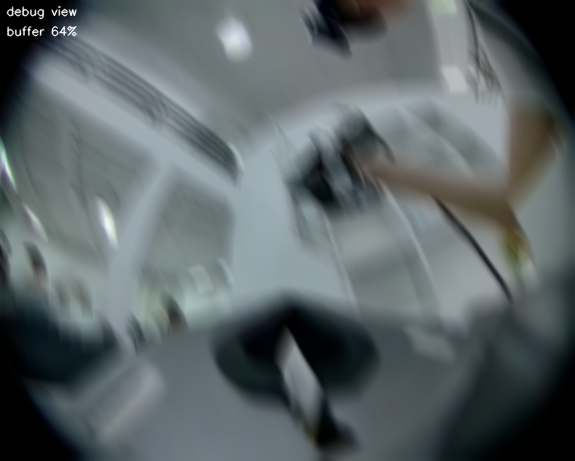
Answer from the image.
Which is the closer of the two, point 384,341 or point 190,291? point 384,341
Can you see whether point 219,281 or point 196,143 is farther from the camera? point 219,281
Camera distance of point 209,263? 3.77 meters
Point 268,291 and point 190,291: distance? 6.22 meters
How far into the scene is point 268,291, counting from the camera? 0.88 meters
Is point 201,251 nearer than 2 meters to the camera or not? no
